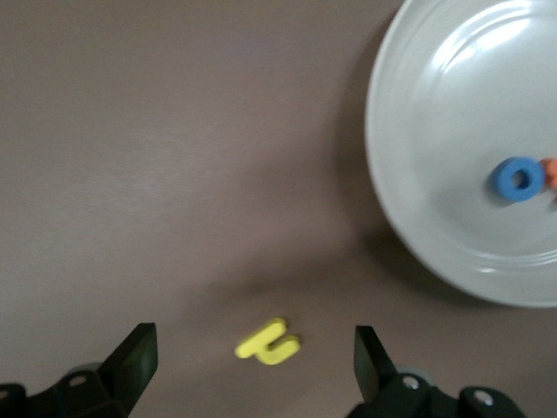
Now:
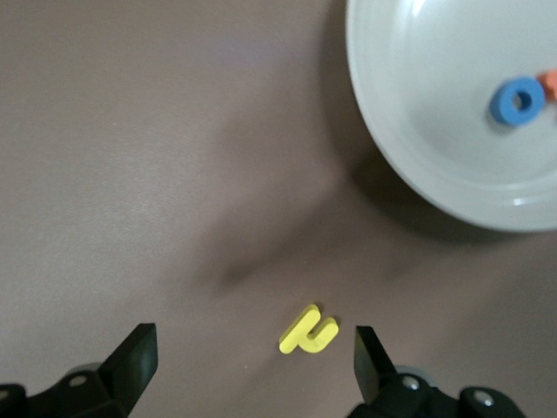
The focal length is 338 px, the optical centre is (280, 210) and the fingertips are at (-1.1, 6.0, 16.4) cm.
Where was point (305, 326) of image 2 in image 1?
[267, 337]
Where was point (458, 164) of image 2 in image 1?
[449, 224]
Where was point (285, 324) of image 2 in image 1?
[247, 330]
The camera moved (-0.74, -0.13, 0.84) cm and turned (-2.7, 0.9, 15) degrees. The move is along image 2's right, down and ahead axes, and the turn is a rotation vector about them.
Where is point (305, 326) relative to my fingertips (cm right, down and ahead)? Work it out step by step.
In image 1: (267, 337)
Lens distortion: small, but the parallax is too slight for a reliable depth
Depth ~ 20.2 cm
Right of the camera = (x - centre x) * depth / focal length = (305 - 280) * 20.2 / 338 = 1.5 cm
Down from the camera = (y - centre y) * depth / focal length = (326 - 210) * 20.2 / 338 = 6.9 cm
From the fingertips = (right, down, depth) - fingertips = (1.5, 6.9, 20.2) - (-1.1, 6.0, 16.4) = (2.6, 0.9, 3.8) cm
Would the fingertips close on that exact spot? no
